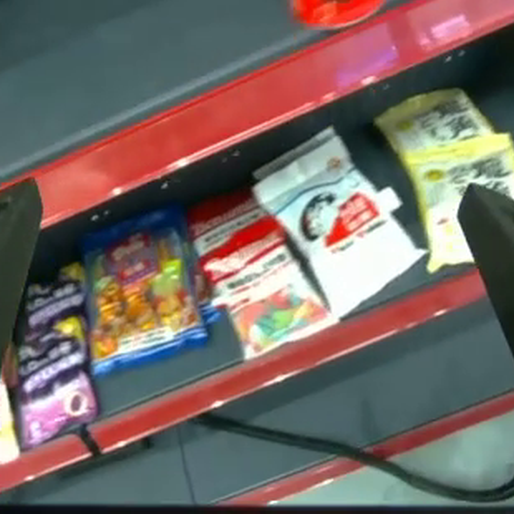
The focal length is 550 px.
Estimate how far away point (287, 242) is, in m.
0.740
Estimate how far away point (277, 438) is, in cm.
100.4
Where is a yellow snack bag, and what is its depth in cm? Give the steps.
Location: (436, 118)
Endpoints: (384, 134), (476, 108)
Apparent span = √((476 - 384)² + (134 - 108)²) = 96 px
Physical span ≈ 13.0 cm
Distance from the camera = focal length · physical span / apparent span = 550 · 13.0 / 96 = 74.5 cm
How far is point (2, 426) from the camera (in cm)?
74.0
